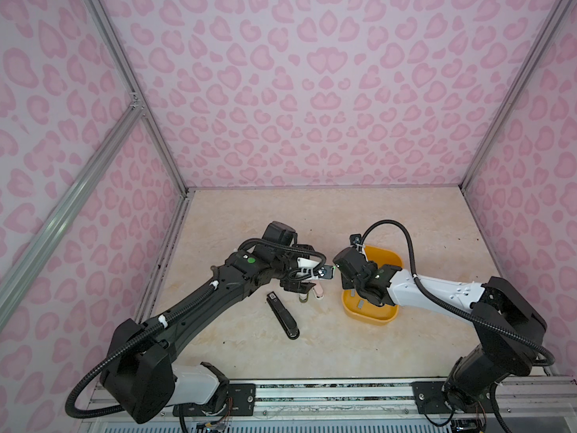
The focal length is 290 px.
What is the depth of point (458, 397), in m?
0.645
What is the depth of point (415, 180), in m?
1.253
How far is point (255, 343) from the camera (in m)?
0.844
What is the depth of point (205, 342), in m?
0.849
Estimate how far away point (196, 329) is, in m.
0.479
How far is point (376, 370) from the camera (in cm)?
80.1
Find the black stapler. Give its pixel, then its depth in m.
(287, 320), 0.848 m
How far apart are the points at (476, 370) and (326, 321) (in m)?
0.413
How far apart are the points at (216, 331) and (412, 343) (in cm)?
56.8
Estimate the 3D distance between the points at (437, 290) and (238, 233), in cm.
74.5
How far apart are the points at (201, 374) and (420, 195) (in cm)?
99.7
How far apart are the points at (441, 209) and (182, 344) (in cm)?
102.6
